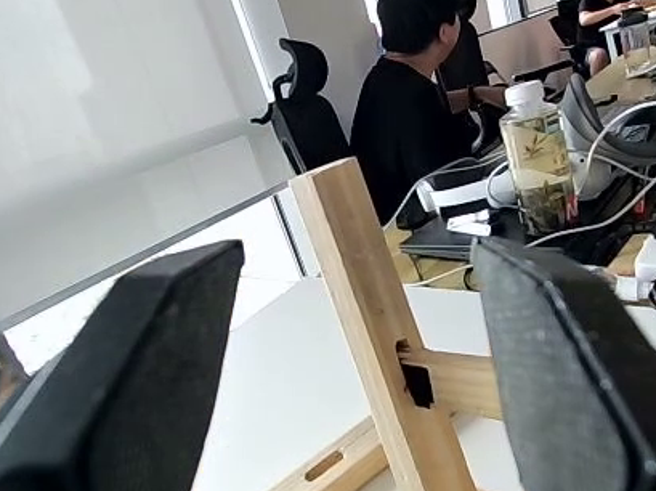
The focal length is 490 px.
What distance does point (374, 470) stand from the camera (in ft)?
1.17

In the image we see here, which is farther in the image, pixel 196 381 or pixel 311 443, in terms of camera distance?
pixel 311 443

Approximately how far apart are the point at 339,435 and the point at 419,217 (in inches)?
17.98

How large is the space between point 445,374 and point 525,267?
152mm

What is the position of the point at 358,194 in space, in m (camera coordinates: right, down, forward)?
(0.015, -0.025, 0.237)

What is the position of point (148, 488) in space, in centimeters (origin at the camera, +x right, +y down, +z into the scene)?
(-2.4, 3.2, 6.8)

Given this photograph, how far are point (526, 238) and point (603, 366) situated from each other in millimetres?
569

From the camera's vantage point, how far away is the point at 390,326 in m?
0.23

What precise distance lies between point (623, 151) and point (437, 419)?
1.548ft

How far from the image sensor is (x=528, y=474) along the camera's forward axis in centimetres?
7.8

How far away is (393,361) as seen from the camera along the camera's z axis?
230 mm

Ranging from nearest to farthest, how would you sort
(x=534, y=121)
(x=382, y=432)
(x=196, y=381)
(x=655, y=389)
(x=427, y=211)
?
(x=655, y=389) < (x=196, y=381) < (x=382, y=432) < (x=534, y=121) < (x=427, y=211)

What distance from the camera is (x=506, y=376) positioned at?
0.282 ft

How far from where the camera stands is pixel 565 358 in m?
0.07

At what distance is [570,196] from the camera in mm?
564

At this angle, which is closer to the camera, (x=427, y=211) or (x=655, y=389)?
(x=655, y=389)

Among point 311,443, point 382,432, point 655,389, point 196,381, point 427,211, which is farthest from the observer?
point 427,211

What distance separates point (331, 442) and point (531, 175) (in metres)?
0.38

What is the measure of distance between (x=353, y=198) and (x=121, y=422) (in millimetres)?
182

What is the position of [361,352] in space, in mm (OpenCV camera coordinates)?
(16, 50, 231)

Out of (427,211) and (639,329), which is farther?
(427,211)

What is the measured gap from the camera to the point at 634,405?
0.179ft

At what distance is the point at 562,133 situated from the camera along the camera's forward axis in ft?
1.78
